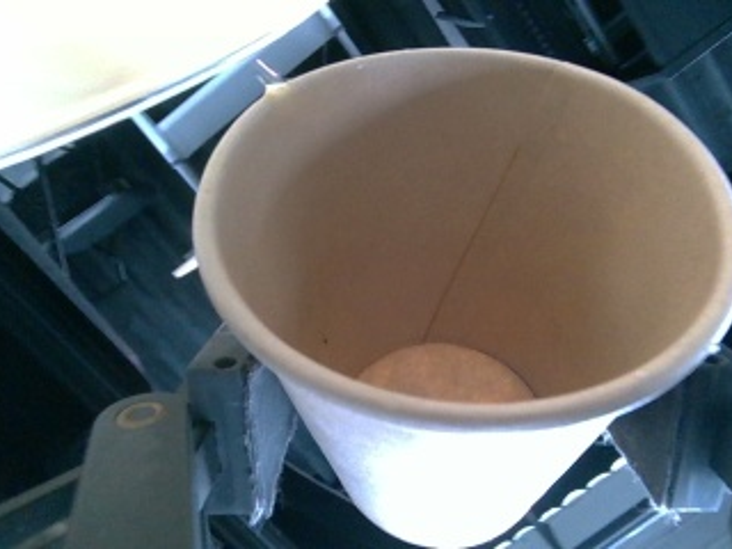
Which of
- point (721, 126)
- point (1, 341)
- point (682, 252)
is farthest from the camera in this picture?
point (721, 126)

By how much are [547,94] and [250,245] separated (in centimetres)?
5.7

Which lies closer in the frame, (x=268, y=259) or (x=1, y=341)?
(x=268, y=259)

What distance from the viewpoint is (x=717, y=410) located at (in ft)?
0.22

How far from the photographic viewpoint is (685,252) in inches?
2.57

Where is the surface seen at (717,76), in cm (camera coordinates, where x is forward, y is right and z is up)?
(177.1, 131.7, 74.3)

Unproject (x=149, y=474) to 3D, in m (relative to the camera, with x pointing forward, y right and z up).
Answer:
(0.056, -0.024, -0.022)

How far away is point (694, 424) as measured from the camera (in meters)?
0.07

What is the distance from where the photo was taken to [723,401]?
6.5 cm

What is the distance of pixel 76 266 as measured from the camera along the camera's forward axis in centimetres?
202.9

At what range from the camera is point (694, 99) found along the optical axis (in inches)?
69.86

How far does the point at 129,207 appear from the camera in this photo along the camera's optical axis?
6.229ft

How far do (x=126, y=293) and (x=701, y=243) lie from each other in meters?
2.27

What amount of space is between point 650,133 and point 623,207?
0.01m

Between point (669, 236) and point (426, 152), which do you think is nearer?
point (669, 236)

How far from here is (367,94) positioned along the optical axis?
86 millimetres

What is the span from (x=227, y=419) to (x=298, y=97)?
0.165 feet
